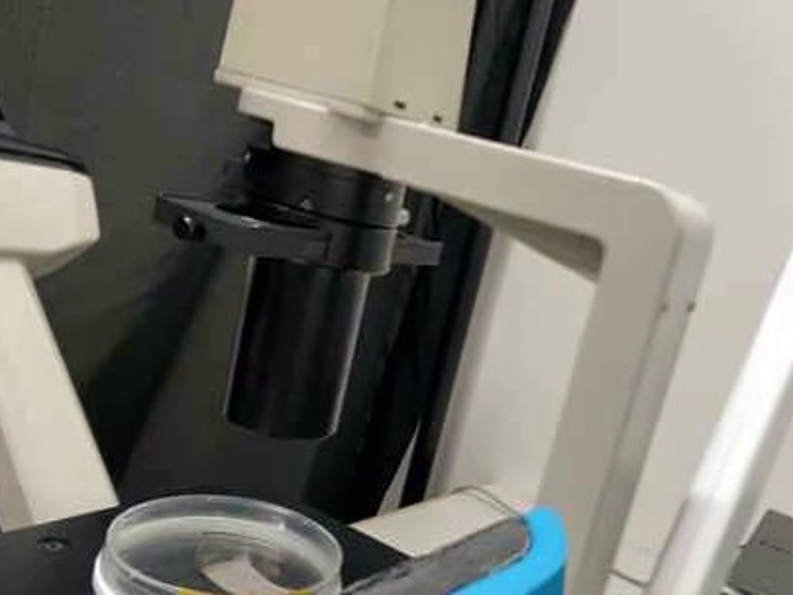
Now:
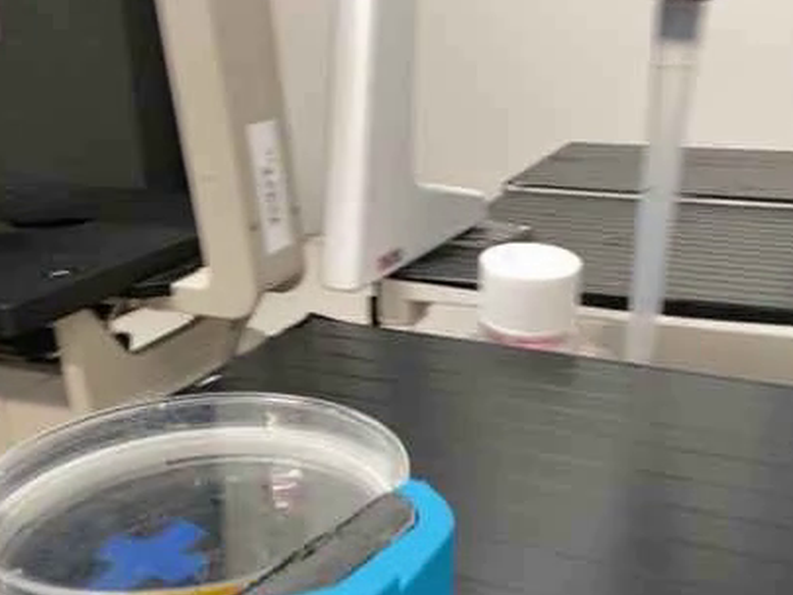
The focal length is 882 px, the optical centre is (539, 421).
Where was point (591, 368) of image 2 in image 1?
out of view
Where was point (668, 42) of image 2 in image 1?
out of view
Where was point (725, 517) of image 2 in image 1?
out of view
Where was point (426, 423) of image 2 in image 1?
out of view
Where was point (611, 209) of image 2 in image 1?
out of view
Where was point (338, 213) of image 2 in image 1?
out of view
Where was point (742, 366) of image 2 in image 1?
out of view
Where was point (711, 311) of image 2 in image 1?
out of view
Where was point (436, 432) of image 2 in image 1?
out of view
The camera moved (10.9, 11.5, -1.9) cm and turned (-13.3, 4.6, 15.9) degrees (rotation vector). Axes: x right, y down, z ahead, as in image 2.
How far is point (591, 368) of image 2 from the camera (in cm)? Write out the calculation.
In image 1: out of view, so can't triangulate
Depth ≈ 30.6 cm
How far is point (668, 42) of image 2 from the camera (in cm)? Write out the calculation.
In image 1: out of view, so can't triangulate
Depth ≈ 32.0 cm
